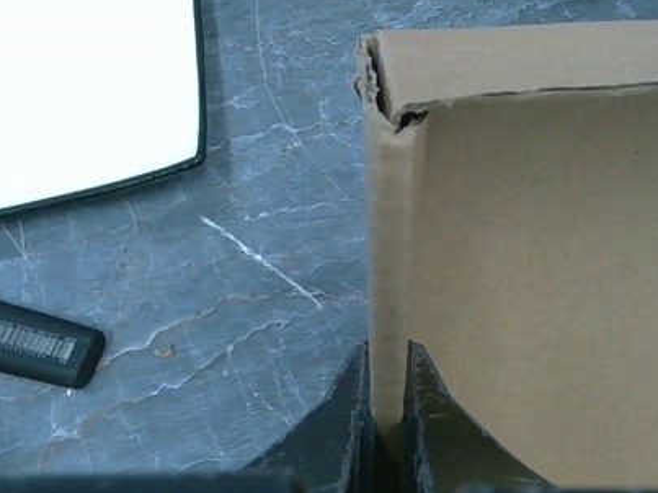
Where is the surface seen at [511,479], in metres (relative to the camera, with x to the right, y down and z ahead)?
(0.022, 0.028, 0.074)

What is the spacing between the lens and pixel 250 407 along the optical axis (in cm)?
24.4

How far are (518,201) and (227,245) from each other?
0.146 meters

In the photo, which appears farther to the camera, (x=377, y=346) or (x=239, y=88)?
(x=239, y=88)

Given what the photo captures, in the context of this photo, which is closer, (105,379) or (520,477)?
(520,477)

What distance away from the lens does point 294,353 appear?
0.824 feet

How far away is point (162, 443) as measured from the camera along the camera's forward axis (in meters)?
0.242

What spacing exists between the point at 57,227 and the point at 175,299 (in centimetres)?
6.5

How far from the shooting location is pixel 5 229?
29.1cm

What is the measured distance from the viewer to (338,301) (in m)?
0.259

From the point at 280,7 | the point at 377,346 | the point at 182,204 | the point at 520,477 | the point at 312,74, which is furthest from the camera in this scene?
the point at 280,7

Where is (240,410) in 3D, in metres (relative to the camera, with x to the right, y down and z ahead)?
(-0.033, 0.062, 0.244)

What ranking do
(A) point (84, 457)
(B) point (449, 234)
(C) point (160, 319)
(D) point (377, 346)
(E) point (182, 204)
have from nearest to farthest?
1. (D) point (377, 346)
2. (B) point (449, 234)
3. (A) point (84, 457)
4. (C) point (160, 319)
5. (E) point (182, 204)

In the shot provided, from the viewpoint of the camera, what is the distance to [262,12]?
331 millimetres

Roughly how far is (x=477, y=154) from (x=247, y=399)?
0.137 m

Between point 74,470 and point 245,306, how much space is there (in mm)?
87

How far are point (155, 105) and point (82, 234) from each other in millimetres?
63

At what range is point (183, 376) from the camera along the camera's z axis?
0.828ft

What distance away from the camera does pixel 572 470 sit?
17.9 centimetres

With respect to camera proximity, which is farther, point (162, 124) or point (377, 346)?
point (162, 124)

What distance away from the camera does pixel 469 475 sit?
7.6 cm

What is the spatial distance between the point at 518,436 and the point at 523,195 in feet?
0.228

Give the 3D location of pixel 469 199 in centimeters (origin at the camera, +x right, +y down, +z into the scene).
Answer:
(3.6, -1.2, 16.0)
